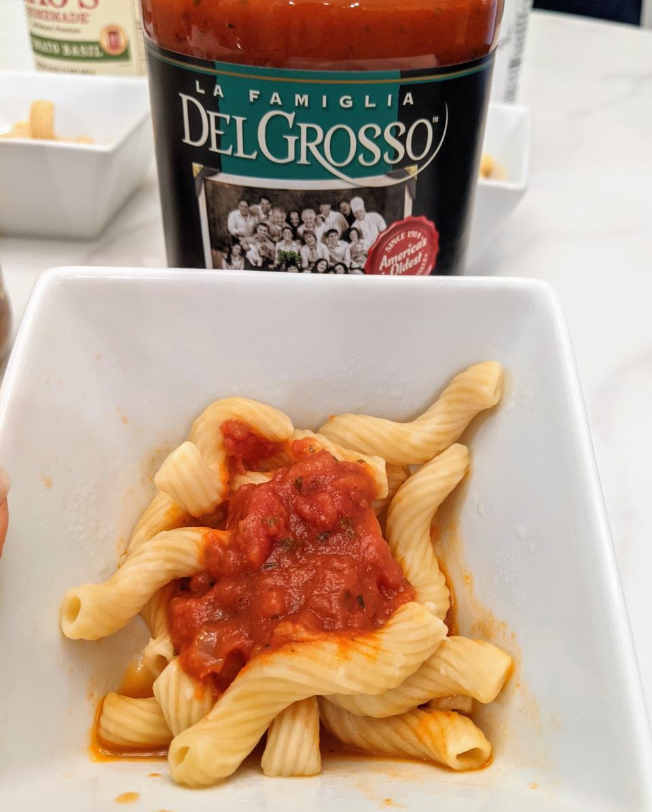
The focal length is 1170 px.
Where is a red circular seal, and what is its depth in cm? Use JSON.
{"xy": [404, 248], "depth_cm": 27.2}
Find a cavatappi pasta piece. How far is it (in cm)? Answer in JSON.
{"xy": [297, 684], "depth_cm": 20.4}
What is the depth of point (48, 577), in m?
0.211
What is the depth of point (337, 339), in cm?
24.5
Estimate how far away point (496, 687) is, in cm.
20.8
